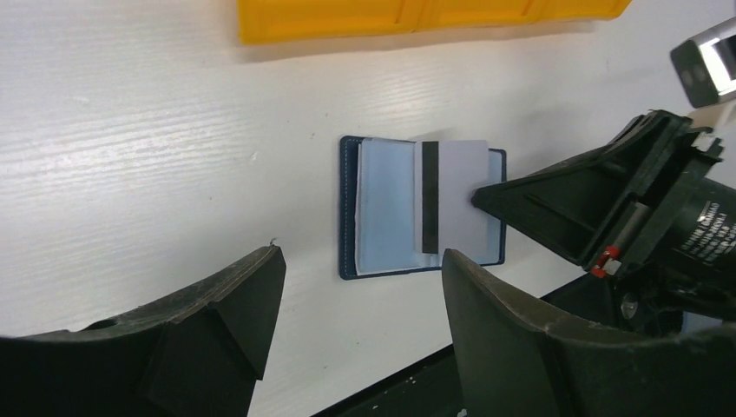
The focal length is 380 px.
For this image, determine the depth of the pale credit card located at 459,205. Give it in cm. 28.7
how about the holder located at 383,208, is it farther than 12 cm from the camera Yes
How much farther off is the spot at 611,109 than the spot at 193,191 (cm)? 18.0
Does the spot at 291,206 appear closer to the camera than the spot at 73,218 in this picture? No
In three-dimensional space, how far apart are the pale credit card located at 459,205 and the spot at 611,109 (cm)? 25.5
distance from camera to the spot at 489,333 (cm)? 8.7
Camera-to-spot at 292,212 range (cm)? 25.7
